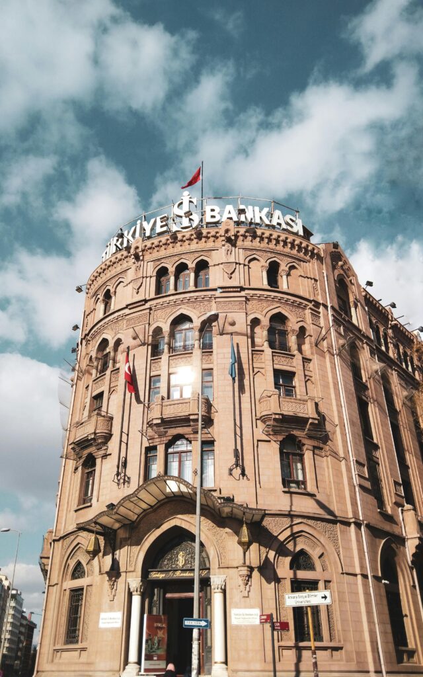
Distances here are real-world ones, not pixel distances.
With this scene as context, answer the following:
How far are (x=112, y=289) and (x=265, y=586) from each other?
76.7 feet

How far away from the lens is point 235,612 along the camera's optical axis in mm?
25531

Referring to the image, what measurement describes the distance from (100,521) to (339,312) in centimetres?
2152

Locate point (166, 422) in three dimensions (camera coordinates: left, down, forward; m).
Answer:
(2.58, 4.77, 31.23)

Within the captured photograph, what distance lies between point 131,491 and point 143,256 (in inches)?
680

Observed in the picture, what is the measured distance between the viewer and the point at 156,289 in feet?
126

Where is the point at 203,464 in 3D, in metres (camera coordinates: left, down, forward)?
(0.42, 6.92, 30.11)

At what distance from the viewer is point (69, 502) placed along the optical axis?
34.7 metres

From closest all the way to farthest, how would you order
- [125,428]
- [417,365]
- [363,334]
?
[125,428], [363,334], [417,365]

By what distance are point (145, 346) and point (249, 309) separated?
7.15 m

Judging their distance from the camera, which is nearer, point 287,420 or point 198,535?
point 198,535

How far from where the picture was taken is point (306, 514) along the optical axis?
93.8 feet

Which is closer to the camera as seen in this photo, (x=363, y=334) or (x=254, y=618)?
(x=254, y=618)

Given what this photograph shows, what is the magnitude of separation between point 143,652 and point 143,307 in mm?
20577

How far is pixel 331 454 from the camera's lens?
31578mm

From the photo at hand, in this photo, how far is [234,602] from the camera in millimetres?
25781

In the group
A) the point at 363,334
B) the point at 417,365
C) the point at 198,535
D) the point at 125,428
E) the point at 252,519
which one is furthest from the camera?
the point at 417,365

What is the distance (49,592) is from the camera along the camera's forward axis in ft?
106

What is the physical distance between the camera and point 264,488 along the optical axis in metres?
28.9

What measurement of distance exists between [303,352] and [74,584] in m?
19.4

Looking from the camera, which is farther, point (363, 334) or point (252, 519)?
point (363, 334)

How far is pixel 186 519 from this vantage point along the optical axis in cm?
2836

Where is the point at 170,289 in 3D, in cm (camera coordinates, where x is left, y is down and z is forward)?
(277, -336, 3734)
